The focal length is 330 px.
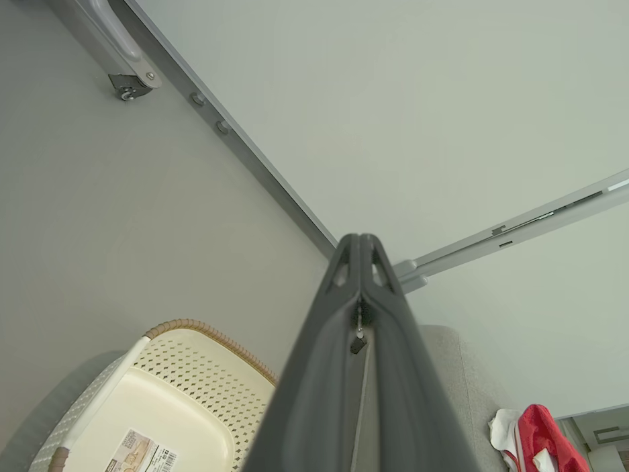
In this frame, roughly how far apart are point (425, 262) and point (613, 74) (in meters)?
0.594

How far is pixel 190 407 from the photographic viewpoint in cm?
52.0

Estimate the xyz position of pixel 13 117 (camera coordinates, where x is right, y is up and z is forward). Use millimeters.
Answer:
(-448, 176, 507)

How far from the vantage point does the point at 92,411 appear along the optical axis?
0.298 metres

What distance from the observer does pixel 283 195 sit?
0.963 metres

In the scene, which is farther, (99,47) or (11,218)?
(99,47)

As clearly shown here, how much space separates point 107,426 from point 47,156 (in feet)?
1.317

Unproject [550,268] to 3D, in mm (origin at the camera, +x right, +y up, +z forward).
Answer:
(643, -89, 826)

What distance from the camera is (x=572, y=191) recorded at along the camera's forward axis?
2.292 feet

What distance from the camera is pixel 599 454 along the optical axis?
11.629 feet

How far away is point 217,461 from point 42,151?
543 mm

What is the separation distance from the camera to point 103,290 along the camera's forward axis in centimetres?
51.0

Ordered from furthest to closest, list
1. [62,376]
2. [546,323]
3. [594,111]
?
[546,323], [594,111], [62,376]

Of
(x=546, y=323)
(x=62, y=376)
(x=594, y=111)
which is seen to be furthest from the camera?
(x=546, y=323)

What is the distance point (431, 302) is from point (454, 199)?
0.371 metres

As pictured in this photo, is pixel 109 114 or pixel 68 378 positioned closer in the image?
pixel 68 378

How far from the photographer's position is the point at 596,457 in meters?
3.498

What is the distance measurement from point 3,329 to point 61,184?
221 mm

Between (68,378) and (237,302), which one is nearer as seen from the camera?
(68,378)

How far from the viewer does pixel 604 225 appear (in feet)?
2.370

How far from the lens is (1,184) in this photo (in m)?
0.464

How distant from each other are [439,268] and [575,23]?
634mm

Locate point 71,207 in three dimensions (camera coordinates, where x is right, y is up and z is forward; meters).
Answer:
(-0.366, 0.044, 0.523)
